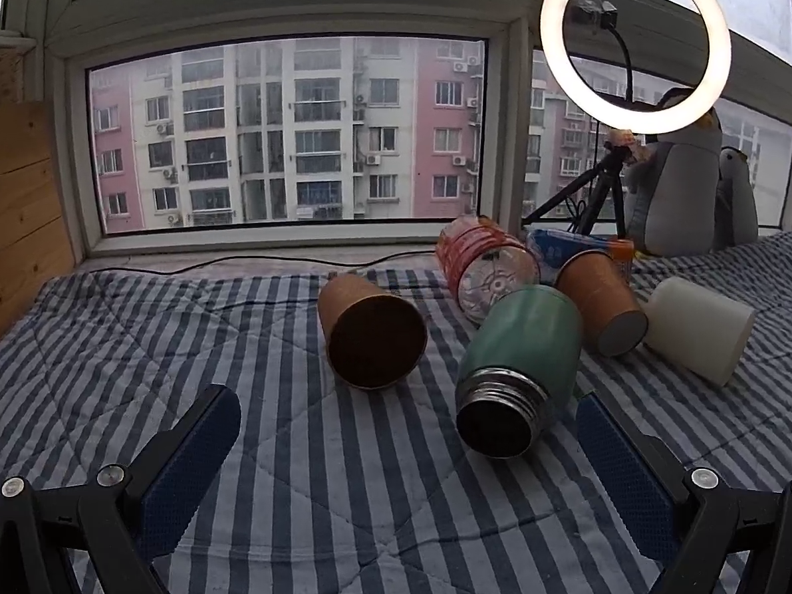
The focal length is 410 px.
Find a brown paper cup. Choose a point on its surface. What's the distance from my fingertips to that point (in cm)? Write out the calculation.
Where the fingertips would meet: at (408, 374), depth ≈ 13.1 cm
Brown paper cup: at (371, 330), depth ≈ 29.1 cm
Ahead = object depth − fingertip depth = 29.1 − 13.1 = 16.0 cm
Right of the fingertips ≈ -2.6 cm
Down from the fingertips ≈ 1.0 cm
Total distance = √(ahead² + right² + down²) = √(16.0² + (-2.6)² + 1.0²) = 16.2 cm
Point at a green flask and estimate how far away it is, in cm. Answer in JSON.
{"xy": [517, 366], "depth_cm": 22.0}
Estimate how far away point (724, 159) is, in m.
0.59
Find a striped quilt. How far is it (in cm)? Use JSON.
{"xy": [288, 479], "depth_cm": 21.0}
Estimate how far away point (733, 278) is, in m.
0.48
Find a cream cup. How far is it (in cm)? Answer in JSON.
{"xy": [700, 330], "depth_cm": 27.5}
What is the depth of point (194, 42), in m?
0.47
